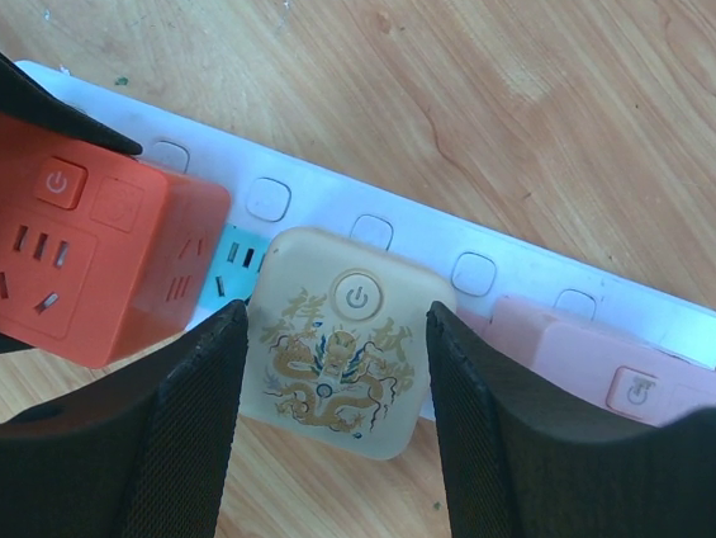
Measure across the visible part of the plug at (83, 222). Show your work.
True size ≈ 5.8 cm
Edges: (41, 347), (108, 151)
Size in the image = √((108 - 41)² + (347 - 151)²) = 207 px
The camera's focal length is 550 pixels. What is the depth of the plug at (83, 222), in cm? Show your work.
Distance from the camera = focal length × true size / size in the image = 550 × 5.8 / 207 = 15.4 cm
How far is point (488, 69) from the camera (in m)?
0.236
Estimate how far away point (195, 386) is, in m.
0.102
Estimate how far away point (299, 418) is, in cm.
15.4
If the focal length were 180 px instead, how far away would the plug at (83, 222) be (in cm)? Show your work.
Distance from the camera = focal length × true size / size in the image = 180 × 5.8 / 207 = 5.0 cm
